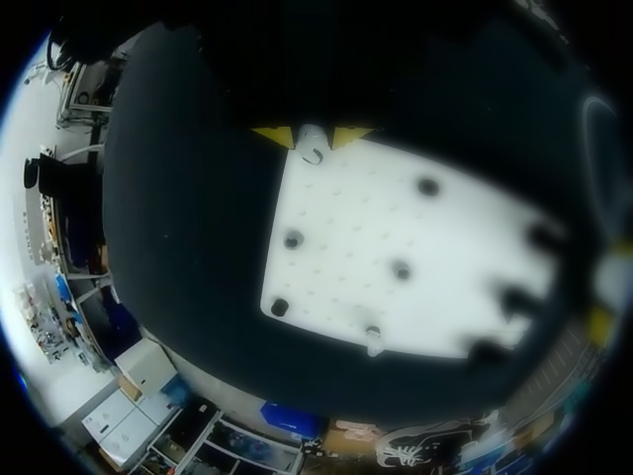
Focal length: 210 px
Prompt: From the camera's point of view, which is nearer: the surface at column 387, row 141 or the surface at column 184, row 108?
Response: surface at column 387, row 141

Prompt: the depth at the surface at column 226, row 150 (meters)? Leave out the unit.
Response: 0.160

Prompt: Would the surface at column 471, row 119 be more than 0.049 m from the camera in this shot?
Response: yes

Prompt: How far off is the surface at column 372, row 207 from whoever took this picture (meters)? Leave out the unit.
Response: 0.137

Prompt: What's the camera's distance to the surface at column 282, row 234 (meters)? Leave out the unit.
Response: 0.155

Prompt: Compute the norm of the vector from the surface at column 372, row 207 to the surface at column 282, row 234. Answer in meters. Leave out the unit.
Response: 0.068

